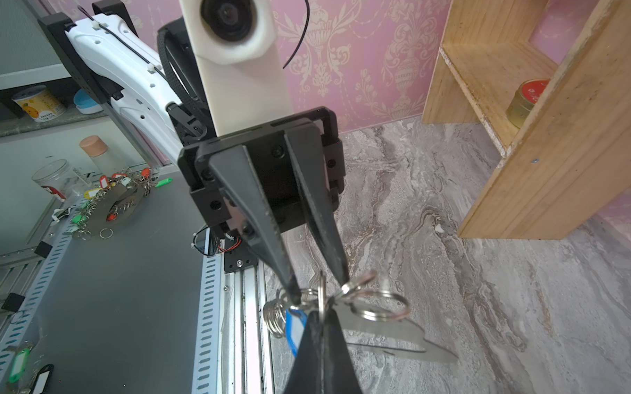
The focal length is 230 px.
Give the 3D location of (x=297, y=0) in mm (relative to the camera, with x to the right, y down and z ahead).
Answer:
(-43, -433, 538)

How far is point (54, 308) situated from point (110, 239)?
150mm

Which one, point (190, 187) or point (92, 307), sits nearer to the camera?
point (190, 187)

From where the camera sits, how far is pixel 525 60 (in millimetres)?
488

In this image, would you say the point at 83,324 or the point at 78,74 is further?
the point at 83,324

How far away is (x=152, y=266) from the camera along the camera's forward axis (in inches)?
20.93

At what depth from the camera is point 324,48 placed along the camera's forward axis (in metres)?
0.62

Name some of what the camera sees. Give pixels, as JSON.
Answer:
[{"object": "keys", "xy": [293, 329]}, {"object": "keyring", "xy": [373, 315]}]

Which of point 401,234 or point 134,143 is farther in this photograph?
point 134,143

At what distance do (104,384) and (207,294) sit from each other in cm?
18.8

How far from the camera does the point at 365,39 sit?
625 millimetres

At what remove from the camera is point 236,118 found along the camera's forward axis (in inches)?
5.30

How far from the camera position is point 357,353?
0.39 m

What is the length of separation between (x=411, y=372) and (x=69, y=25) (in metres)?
0.64

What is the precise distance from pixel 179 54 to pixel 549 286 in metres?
0.63

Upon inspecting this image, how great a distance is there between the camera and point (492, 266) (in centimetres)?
44.9

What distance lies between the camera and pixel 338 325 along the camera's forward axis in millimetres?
84

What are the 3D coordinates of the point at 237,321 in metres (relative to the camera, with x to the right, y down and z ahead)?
(-0.144, 0.216, 0.444)
